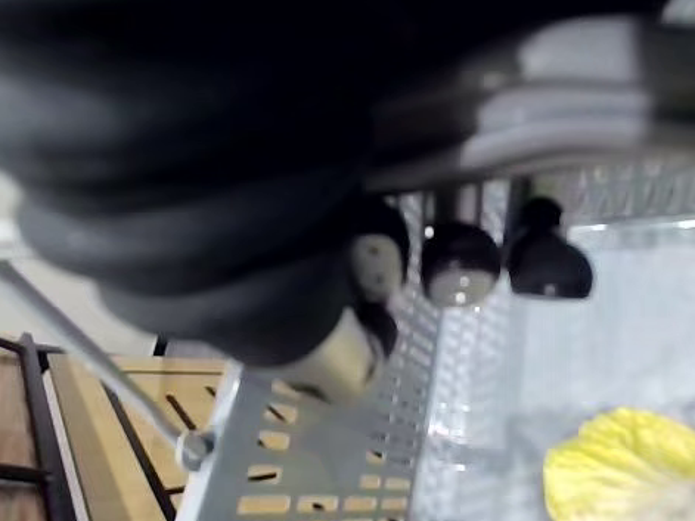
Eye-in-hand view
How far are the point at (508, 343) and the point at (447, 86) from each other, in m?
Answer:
approx. 0.28 metres
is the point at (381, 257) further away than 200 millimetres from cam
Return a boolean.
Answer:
false
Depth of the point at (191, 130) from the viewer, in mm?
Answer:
approx. 51 millimetres
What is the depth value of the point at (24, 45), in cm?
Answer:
approx. 5 centimetres
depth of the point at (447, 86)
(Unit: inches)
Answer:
approx. 3 inches
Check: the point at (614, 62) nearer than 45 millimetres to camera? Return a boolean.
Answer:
false
